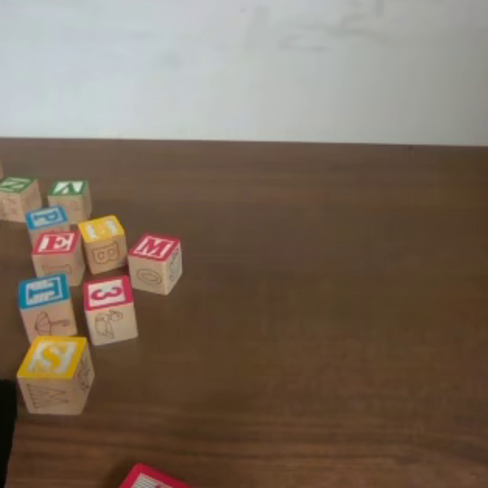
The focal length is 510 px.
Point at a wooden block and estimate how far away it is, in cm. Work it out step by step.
Position in the image: (56, 373)
Edge pixels: (55, 336), (55, 414)
Span in pixels = 414 − 336 = 78 px
True span ≈ 4.3 cm
Distance from the camera = focal length × true span ÷ span in pixels = 510 × 4.3 ÷ 78 = 28.1 cm
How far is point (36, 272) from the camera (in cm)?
37.7
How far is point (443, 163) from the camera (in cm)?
58.7
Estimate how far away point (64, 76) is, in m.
0.595
